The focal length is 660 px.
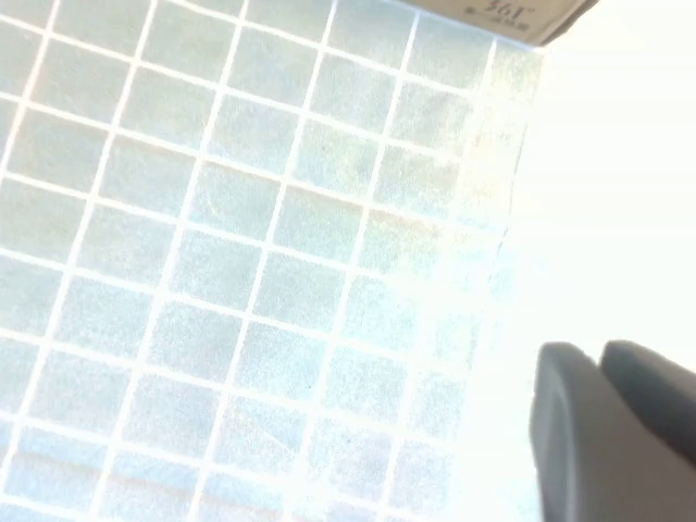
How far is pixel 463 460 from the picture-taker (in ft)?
1.231

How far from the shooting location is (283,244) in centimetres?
37.7

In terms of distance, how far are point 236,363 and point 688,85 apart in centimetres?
33.0

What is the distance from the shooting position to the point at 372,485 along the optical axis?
1.206 feet

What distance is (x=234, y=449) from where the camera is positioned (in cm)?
36.1

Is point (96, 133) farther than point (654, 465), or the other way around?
point (96, 133)

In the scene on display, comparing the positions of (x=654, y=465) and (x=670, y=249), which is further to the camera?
(x=670, y=249)

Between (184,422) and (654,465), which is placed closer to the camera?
(654,465)

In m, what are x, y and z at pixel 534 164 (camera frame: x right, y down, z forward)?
(0.115, -0.067, 0.402)

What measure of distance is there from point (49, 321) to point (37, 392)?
0.124 feet

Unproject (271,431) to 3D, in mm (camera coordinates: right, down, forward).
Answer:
(-41, 86, 365)

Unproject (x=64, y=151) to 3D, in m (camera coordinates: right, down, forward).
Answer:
(-0.156, -0.069, 0.370)

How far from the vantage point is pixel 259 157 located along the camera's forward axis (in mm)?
382

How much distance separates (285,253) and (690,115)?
26.9 centimetres

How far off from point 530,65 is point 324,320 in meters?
0.202

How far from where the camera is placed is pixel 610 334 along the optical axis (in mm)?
395

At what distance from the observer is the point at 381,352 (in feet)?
1.237

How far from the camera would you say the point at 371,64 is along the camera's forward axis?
0.397m

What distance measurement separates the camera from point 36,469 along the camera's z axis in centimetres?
34.8

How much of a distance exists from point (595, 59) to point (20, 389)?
15.23 inches

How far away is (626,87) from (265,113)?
0.225 metres
